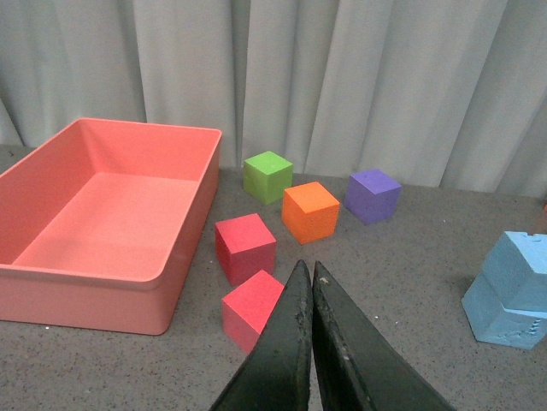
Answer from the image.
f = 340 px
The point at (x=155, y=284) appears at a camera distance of 12.2in.
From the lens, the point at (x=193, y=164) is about 23.7in away.
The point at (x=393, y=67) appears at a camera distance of 21.8in.
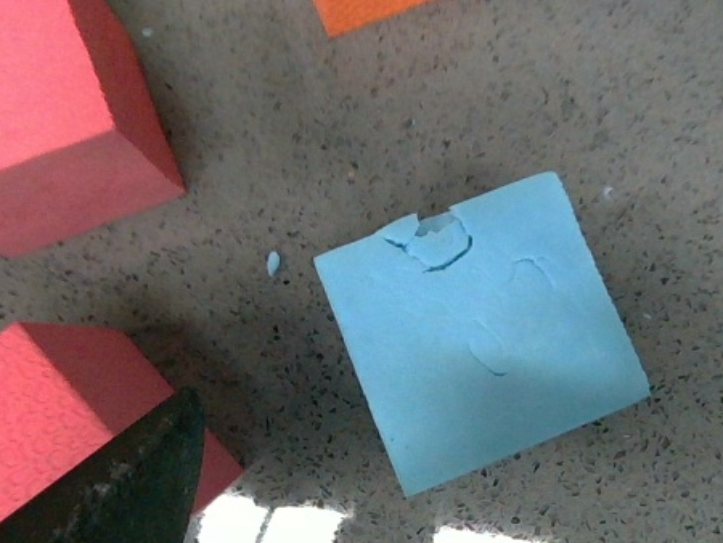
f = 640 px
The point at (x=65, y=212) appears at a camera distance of 7.3in.
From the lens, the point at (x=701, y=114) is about 8.5in away.
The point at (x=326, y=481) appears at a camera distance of 7.6in.
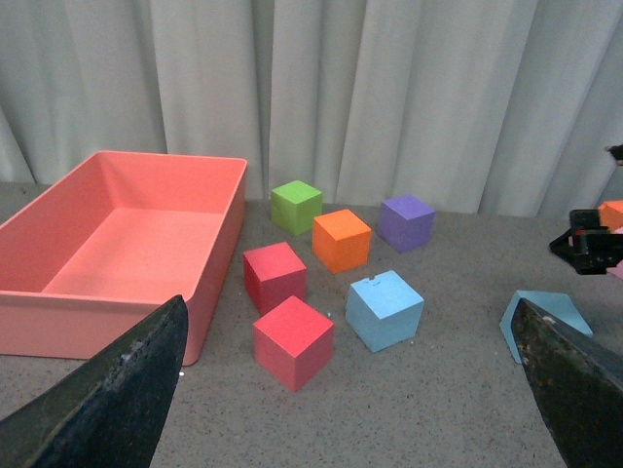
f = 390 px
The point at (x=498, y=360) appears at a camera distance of 17.4in.
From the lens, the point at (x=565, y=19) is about 21.8in away.
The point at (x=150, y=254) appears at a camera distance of 22.3in.
